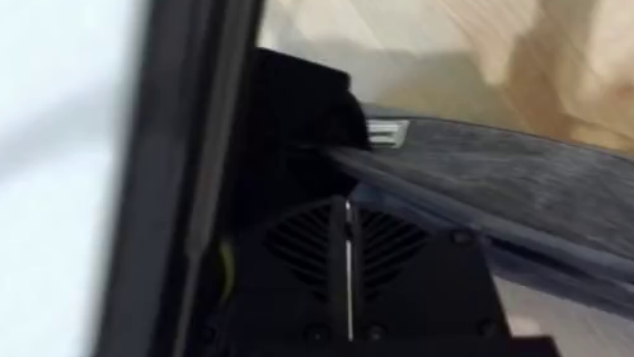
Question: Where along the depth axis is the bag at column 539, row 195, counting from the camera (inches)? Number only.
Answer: 8.4

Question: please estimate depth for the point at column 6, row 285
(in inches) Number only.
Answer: 3.0

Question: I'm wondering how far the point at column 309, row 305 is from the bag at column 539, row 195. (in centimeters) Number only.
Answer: 15.6

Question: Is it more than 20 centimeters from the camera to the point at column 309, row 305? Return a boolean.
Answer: False

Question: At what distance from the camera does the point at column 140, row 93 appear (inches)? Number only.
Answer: 2.8

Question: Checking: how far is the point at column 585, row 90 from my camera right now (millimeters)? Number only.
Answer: 258

